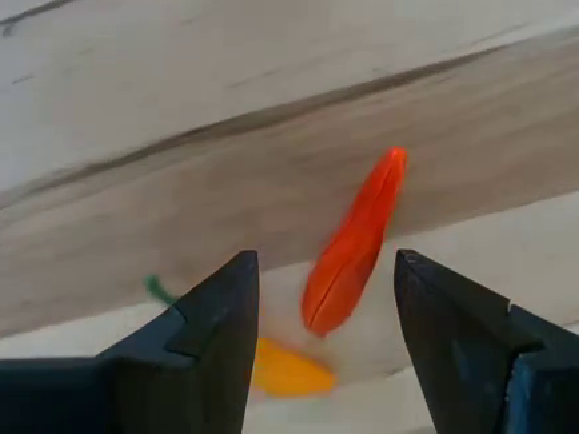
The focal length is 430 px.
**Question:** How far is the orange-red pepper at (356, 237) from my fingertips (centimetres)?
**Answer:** ~0.9 cm.

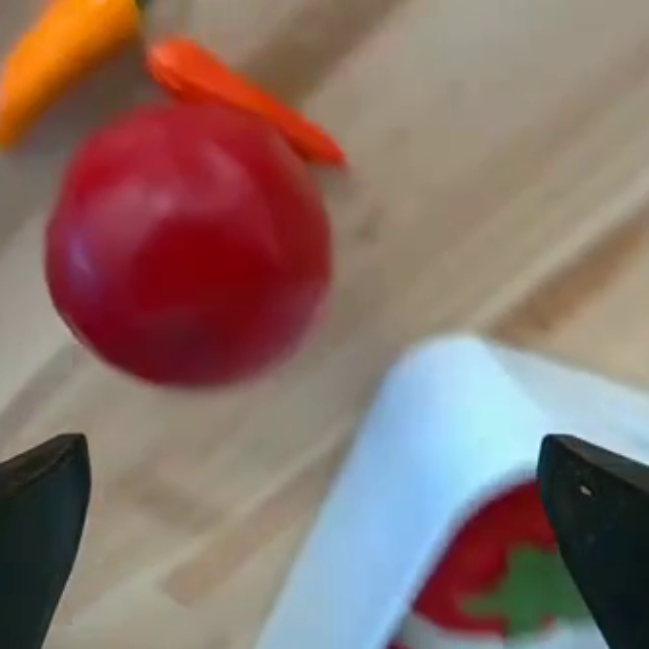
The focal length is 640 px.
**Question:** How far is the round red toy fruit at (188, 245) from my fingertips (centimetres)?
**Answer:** ~5.3 cm.

